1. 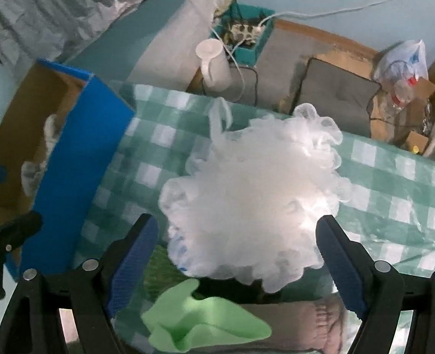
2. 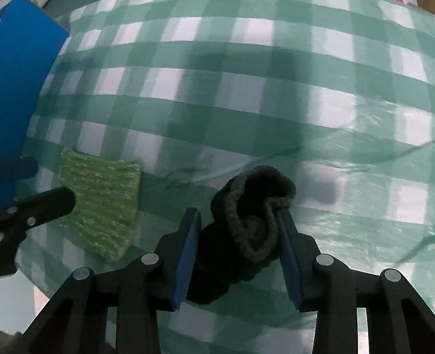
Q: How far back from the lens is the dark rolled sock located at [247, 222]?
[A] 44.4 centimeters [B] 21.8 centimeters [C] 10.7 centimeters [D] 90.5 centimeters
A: C
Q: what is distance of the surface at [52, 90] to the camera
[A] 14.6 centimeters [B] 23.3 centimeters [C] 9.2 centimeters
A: B
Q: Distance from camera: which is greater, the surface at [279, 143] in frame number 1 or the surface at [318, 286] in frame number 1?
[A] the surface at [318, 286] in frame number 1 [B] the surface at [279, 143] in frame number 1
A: A
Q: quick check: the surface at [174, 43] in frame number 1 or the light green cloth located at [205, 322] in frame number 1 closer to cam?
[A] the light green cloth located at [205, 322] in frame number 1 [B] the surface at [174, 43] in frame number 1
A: A
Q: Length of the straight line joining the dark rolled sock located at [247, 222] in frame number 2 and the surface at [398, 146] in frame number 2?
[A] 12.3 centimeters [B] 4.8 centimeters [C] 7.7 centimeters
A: A
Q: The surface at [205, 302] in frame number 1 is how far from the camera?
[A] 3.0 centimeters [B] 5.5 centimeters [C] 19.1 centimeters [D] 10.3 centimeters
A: C
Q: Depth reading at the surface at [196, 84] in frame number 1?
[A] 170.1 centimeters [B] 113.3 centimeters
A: B
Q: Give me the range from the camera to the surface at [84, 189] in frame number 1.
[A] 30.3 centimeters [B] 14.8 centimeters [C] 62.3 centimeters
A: A
